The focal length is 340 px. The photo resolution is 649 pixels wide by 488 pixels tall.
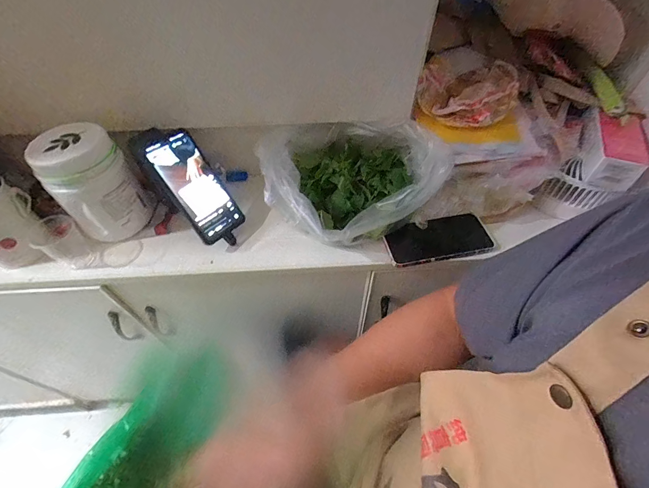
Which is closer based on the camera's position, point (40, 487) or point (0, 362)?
point (0, 362)

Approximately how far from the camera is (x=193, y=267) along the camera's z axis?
51.4cm

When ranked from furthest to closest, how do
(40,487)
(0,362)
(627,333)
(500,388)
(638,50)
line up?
1. (40,487)
2. (0,362)
3. (638,50)
4. (500,388)
5. (627,333)

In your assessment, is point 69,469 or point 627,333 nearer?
point 627,333

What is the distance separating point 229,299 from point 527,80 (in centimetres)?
58.7

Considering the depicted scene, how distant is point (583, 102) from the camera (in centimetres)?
51.4

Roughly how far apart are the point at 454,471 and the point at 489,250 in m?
0.325

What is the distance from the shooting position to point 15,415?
1.056 m

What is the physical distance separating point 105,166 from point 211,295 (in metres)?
0.244

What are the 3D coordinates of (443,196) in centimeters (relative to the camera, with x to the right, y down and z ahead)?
(18.2, -7.3, 52.2)

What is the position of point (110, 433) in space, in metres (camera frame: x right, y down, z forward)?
(-0.307, 0.272, 0.489)

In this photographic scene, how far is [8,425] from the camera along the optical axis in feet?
3.538

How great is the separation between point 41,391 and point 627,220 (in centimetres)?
130.1

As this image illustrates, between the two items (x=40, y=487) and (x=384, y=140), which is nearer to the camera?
(x=384, y=140)

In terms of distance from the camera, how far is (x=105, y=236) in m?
0.527

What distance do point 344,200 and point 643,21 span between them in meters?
0.445

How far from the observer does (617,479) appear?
176 millimetres

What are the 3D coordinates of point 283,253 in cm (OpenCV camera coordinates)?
(-6.4, 1.5, 53.0)

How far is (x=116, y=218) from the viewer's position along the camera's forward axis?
0.508 m

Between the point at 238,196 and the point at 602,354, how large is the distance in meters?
0.548

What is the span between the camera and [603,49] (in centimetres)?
48.6

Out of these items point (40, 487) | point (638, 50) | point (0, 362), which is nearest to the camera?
point (638, 50)

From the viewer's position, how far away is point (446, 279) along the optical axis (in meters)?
0.568
